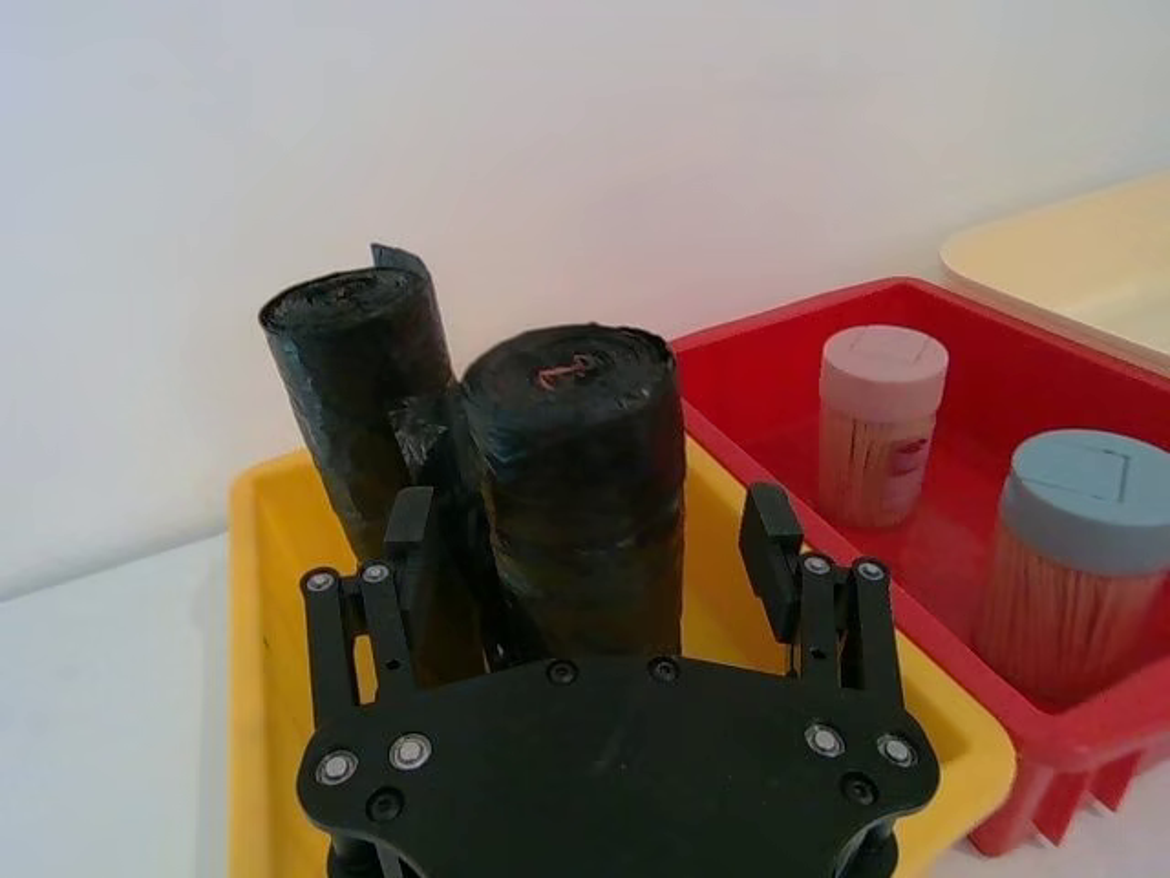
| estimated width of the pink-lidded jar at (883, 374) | 45 mm. |
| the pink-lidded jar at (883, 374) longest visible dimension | 90 mm. |
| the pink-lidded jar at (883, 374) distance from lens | 292 mm. |
